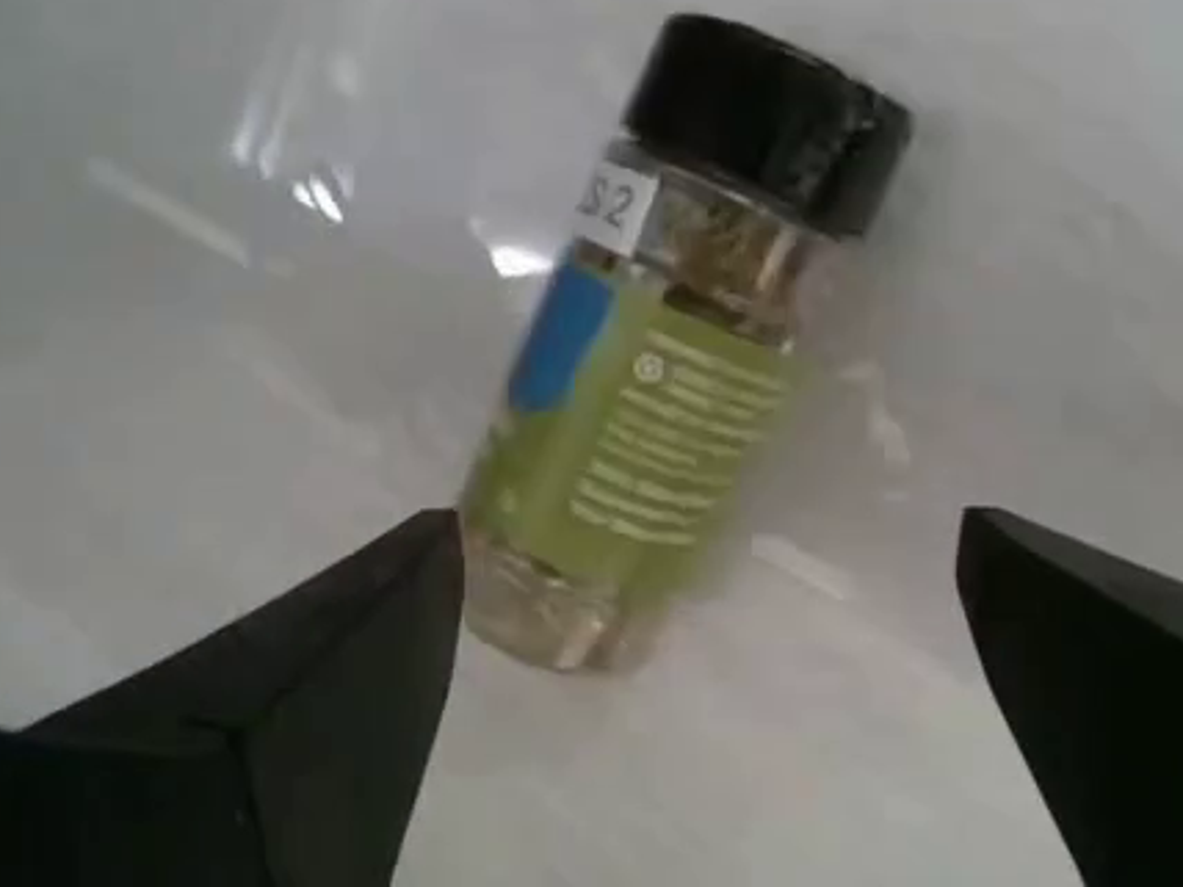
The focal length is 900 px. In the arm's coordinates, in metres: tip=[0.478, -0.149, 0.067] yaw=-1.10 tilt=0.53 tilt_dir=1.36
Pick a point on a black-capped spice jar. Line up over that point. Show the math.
Black-capped spice jar: pixel (661, 366)
Where the gripper would land: (826, 478)
Offset right in the picture: about -0.017 m
Offset up in the picture: about 0.021 m
Picture right, in the arm's axes = (cos(yaw), sin(yaw)) = (cos(-1.10), sin(-1.10)) = (0.454, -0.891)
Picture up, in the arm's axes = (-sin(yaw), cos(yaw)) = (0.891, 0.454)
Move = offset right * picture right + offset up * picture up = -0.017 * (0.454, -0.891) + 0.021 * (0.891, 0.454) = (0.011, 0.025) m
Target = tip + move = (0.478, -0.149) + (0.011, 0.025) = (0.489, -0.124) m
Length of the move = sqrt(0.011^2 + 0.025^2) = 0.027 m
Lined up before moving (within 0.02 m)? 0.027 >= 0.02, so no
